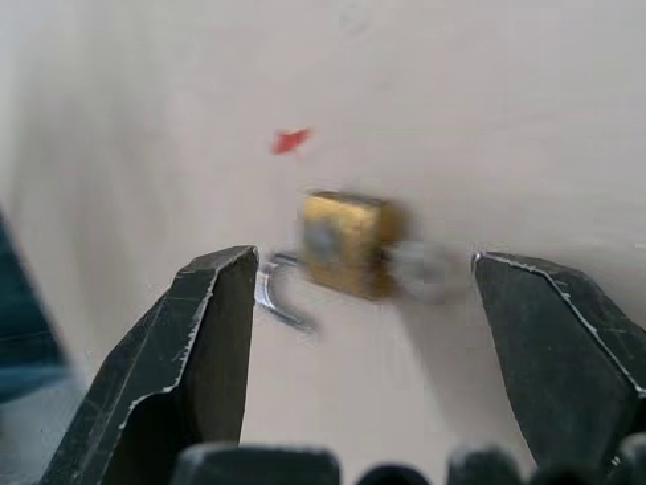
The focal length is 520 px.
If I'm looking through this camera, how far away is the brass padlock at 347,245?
Roughly 117 mm.

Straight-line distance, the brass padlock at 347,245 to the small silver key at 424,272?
Around 18 mm.

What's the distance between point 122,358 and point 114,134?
Close to 179 mm.

